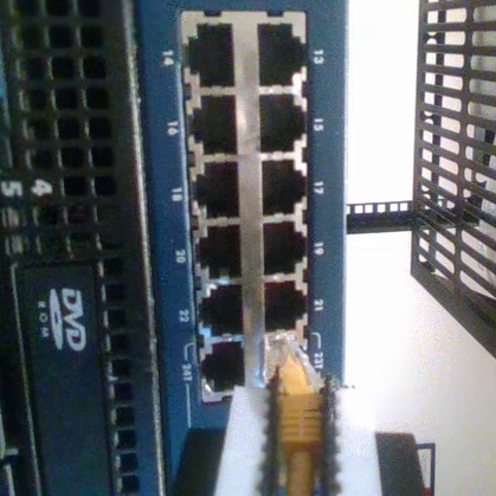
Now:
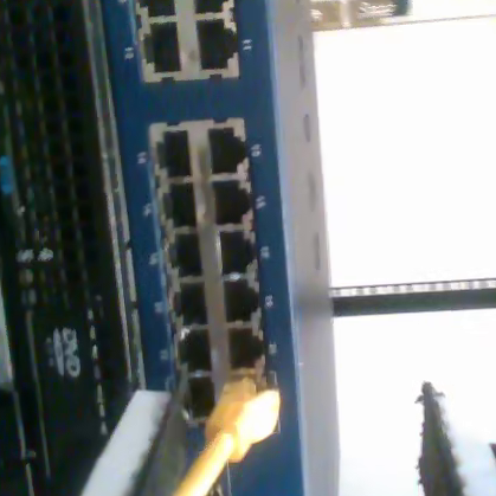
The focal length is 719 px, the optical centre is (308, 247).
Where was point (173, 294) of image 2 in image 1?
[198, 240]
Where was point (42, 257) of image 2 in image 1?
[35, 190]
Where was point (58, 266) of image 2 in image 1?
[58, 203]
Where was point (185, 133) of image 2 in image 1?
[228, 27]
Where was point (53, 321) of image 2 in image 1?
[49, 278]
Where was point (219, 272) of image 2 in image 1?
[259, 211]
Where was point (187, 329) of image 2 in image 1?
[214, 284]
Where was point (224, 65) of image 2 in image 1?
out of view
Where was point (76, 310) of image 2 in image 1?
[82, 263]
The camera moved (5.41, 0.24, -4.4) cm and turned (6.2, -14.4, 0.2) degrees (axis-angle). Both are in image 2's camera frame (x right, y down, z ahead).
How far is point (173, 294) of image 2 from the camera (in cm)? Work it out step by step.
Match in image 1: (198, 240)
Lens distortion: small
Corrected for the turn = (198, 240) rotated by (-6.2, 14.4, -0.2) degrees = (380, 318)
Parallax in x = 380 - 173 = 207 px
Pixels from centre = 380 - 308 = 72 px
Depth = (focal length * move right - pixels from centre * move ahead) / parallax = (719 * 5.41 - 72 * (-4.4)) / 207 = (3889.79 - (-316.8)) / 207 = 4206.59 / 207 = 20.3 cm
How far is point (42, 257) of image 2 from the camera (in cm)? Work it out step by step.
Match in image 1: (35, 190)
Lens distortion: small
Corrected for the turn = (35, 190) rotated by (-6.2, 14.4, -0.2) degrees = (228, 270)
Parallax in x = 228 - 42 = 186 px
Pixels from centre = 228 - 308 = -80 px
Depth = (focal length * move right - pixels from centre * move ahead) / parallax = (719 * 5.41 - (-80) * (-4.4)) / 186 = (3889.79 - 352) / 186 = 3537.79 / 186 = 19.0 cm
